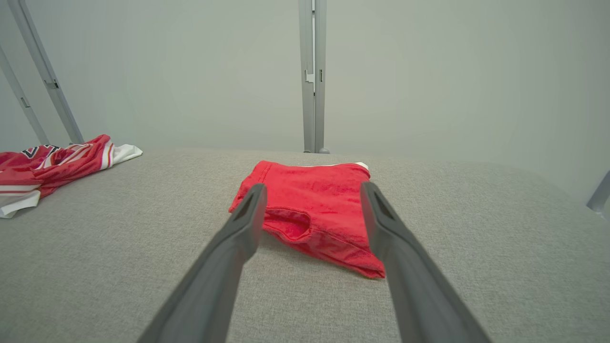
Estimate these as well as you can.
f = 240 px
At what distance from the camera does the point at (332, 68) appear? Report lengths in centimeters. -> Approximately 72.2 centimeters
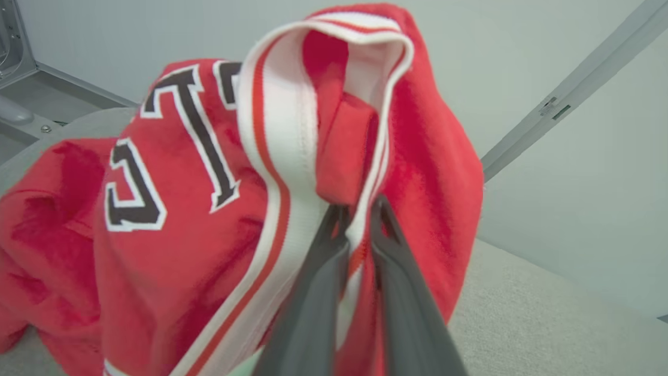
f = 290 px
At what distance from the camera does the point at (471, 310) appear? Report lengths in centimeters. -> Approximately 30.1 centimeters
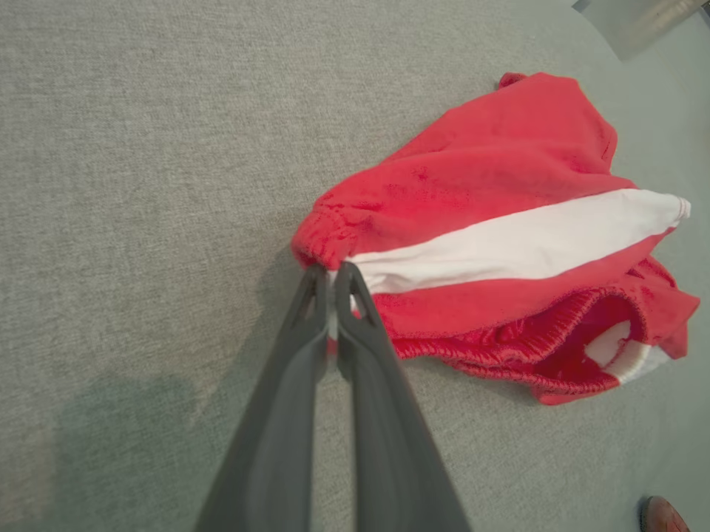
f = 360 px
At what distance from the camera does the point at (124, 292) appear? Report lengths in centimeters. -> Approximately 12.1 centimeters
